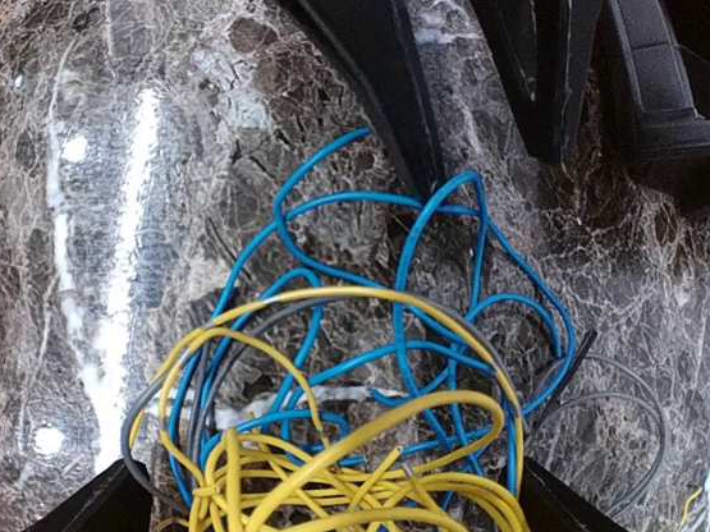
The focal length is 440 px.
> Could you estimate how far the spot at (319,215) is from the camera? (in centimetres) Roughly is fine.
approximately 12 cm
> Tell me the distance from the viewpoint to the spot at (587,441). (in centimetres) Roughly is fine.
approximately 13 cm
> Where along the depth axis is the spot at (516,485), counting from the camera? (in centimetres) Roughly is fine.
approximately 9 cm
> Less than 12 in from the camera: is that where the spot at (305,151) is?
yes
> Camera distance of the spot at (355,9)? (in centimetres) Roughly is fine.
approximately 6 cm
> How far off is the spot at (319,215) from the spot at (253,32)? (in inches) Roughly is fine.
approximately 3 in
